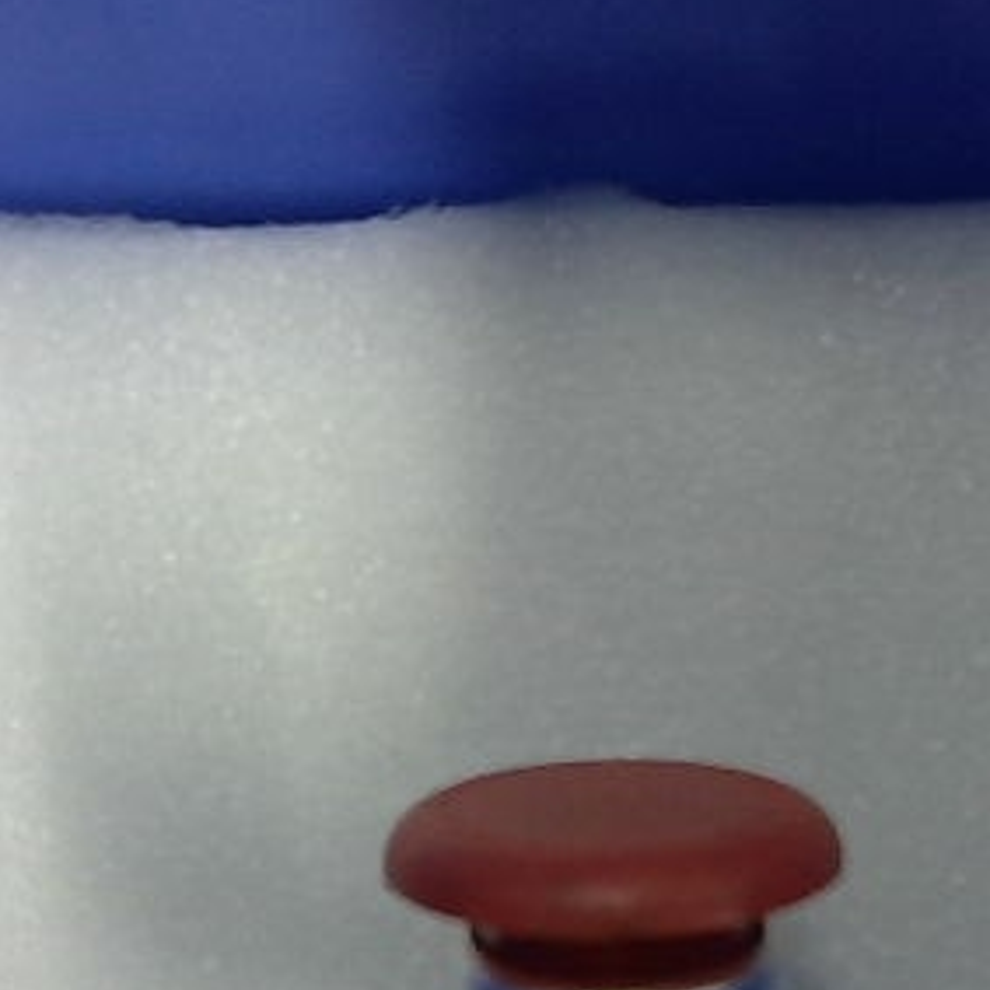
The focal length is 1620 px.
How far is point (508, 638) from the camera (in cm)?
19.9
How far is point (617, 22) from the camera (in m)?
0.17
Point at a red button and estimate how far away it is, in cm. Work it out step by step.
Position in the image: (603, 876)
Opposite edges: (391, 884), (838, 865)
Size in the image = sqrt((838 - 391)^2 + (884 - 865)^2) = 447 px
Actual size ≈ 4.2 cm
Depth = focal length * actual size / size in the image = 1620 * 4.2 / 447 = 15.2 cm
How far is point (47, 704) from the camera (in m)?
0.20
